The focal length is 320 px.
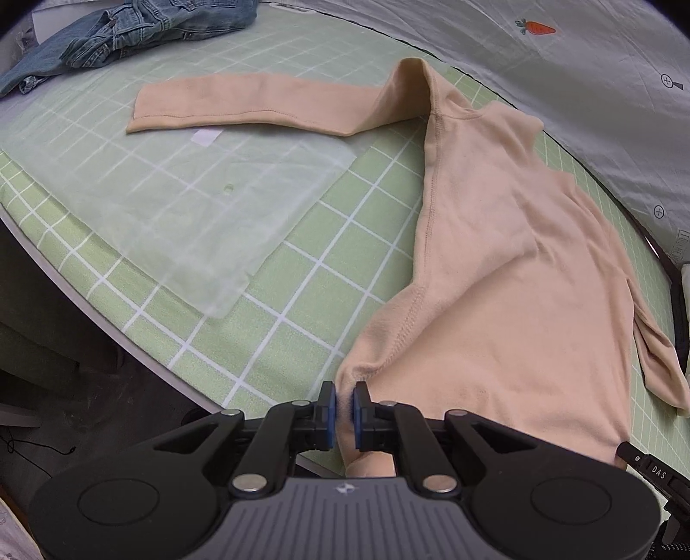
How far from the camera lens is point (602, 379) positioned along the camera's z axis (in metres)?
0.264

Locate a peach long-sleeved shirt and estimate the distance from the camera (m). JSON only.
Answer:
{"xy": [509, 275], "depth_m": 0.258}

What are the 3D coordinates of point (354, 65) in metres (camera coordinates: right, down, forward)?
(0.014, -0.333, 0.336)

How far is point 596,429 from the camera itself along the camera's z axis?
233 millimetres

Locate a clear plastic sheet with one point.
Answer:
[186, 206]

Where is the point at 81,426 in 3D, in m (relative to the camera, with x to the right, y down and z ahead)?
(-0.795, 0.341, 0.686)

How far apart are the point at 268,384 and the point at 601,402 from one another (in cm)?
32.8

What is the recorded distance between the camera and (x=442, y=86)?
0.240 metres

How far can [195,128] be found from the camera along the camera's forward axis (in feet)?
0.743

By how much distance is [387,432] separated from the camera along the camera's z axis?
9.7 cm

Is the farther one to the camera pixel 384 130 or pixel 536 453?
pixel 384 130

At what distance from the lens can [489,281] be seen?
248mm

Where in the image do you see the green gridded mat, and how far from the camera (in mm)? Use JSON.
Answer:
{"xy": [354, 275], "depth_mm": 217}

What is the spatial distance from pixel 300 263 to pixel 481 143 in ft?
0.724

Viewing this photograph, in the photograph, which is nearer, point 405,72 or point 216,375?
point 216,375

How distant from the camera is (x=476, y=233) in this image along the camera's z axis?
0.724ft

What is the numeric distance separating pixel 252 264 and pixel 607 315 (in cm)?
39.5

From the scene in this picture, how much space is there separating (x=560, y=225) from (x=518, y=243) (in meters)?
0.126

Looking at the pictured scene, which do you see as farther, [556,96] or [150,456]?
[556,96]

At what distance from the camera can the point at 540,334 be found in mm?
251
